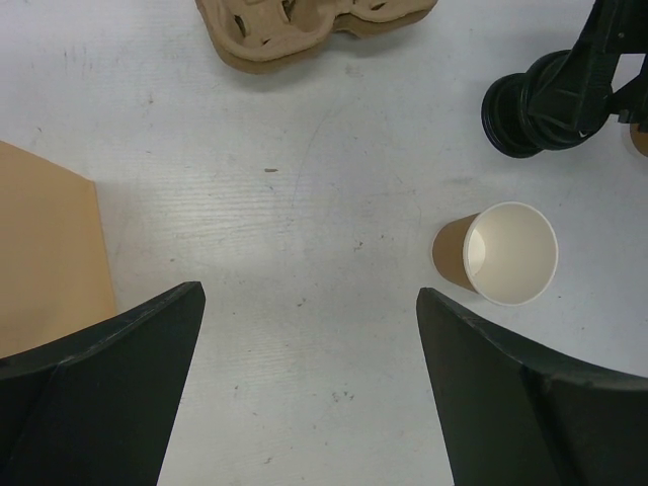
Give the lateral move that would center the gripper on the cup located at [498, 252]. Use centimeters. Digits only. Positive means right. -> 18.5
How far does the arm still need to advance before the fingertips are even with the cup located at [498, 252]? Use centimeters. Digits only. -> 17.7
